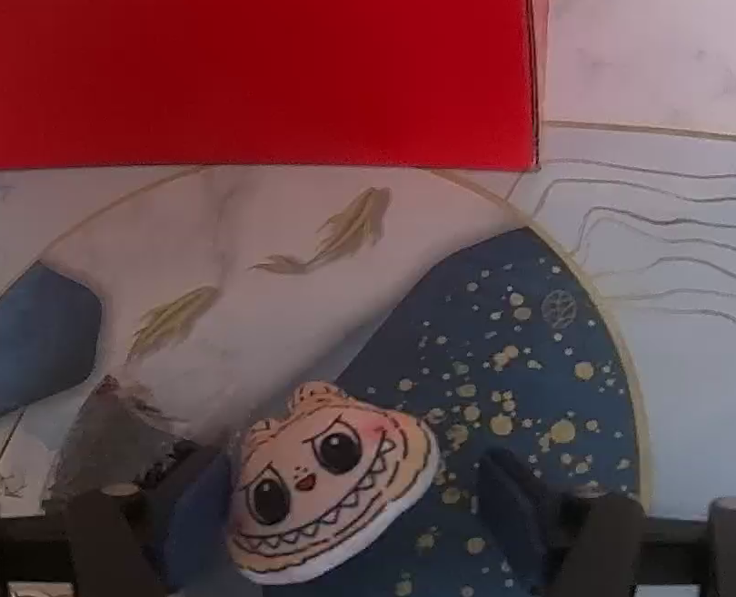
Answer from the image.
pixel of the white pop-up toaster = not visible
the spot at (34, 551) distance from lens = 8.0 centimetres
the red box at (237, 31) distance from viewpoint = 20.4 centimetres
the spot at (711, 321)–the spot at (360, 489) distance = 11.9 centimetres
